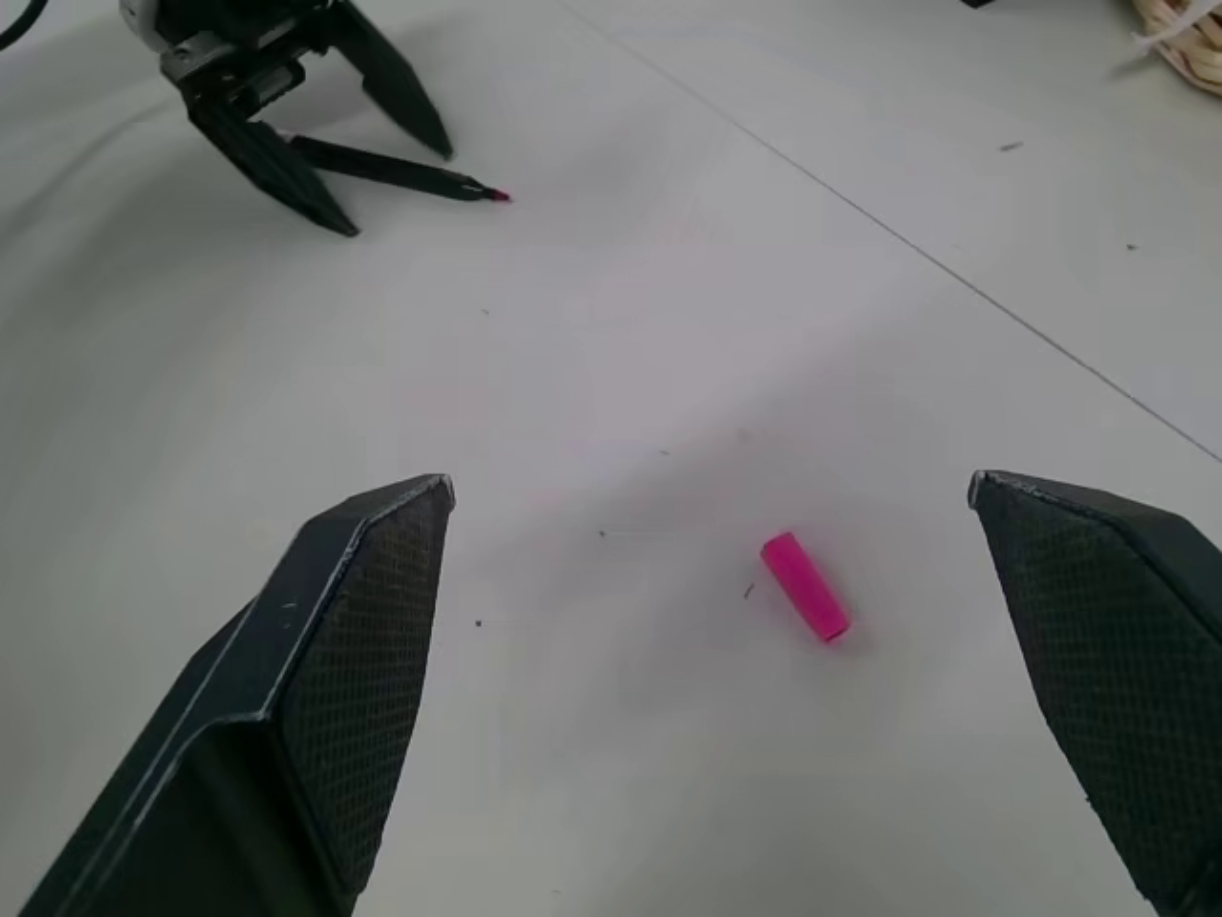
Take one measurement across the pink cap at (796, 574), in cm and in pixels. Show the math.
Real size ≈ 3.3 cm
Edge pixels: (772, 538), (838, 635)
Size in the image = √((838 − 772)² + (635 − 538)²) = 117 px
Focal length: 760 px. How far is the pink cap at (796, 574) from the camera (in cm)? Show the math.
Distance from the camera = focal length × real size ÷ size in the image = 760 × 3.3 ÷ 117 = 21.4 cm
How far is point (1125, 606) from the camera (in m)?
0.072
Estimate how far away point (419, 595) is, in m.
0.089
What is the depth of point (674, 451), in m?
0.258
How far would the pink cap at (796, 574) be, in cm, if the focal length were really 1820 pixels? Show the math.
Distance from the camera = focal length × real size ÷ size in the image = 1820 × 3.3 ÷ 117 = 51.3 cm
